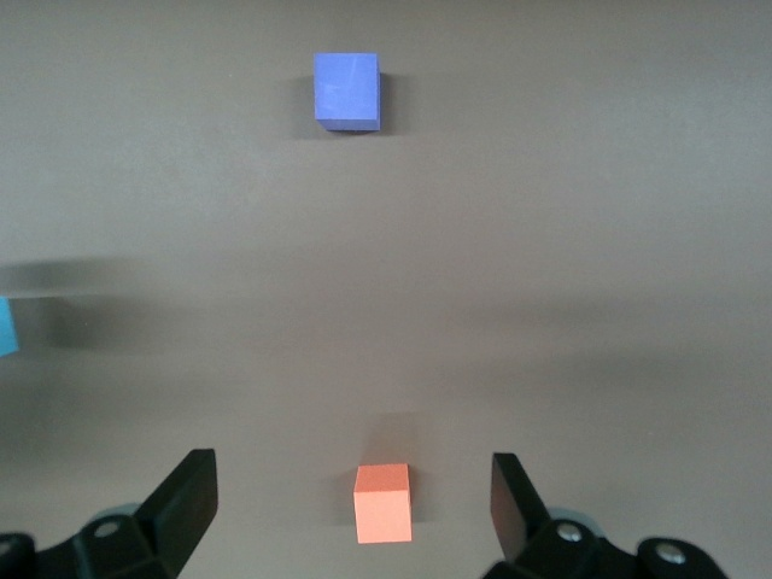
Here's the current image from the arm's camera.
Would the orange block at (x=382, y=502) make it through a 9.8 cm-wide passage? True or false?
true
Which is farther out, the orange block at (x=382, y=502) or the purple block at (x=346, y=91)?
the orange block
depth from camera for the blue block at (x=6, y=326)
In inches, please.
21.3 in
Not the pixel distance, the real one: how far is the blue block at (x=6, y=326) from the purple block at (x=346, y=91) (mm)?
478 mm
